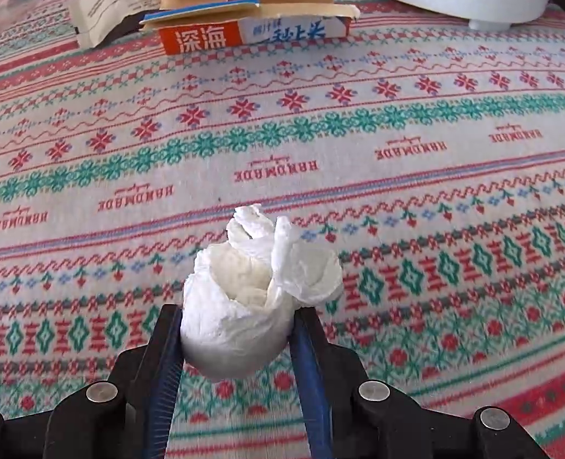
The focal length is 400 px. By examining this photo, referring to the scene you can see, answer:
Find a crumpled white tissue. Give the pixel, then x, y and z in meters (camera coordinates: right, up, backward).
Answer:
[253, 302], at (-0.006, -0.017, -0.093)

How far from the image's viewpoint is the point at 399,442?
5.7cm

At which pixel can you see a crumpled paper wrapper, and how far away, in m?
(106, 11), 0.263 m

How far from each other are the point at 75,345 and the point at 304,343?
11.7 cm

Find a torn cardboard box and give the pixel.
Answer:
[253,17]

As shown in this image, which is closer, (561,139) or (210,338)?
(210,338)

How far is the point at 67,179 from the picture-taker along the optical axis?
202 millimetres

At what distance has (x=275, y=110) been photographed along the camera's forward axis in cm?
22.0

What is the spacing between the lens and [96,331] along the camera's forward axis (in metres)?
0.16

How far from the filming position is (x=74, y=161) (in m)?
0.21

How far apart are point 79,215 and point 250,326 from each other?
14.3cm

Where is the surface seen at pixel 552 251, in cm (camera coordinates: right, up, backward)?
(12.9, -1.2, -16.4)

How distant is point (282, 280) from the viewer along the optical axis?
0.09 m

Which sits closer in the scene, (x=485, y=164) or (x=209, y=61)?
(x=485, y=164)

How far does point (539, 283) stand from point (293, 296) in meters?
0.13

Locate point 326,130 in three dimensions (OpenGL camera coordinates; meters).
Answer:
(0.024, 0.052, -0.210)

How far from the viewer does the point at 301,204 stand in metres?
0.19

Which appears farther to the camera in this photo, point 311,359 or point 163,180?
point 163,180

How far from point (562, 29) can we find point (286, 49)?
267 mm

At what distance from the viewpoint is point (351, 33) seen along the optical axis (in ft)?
0.86
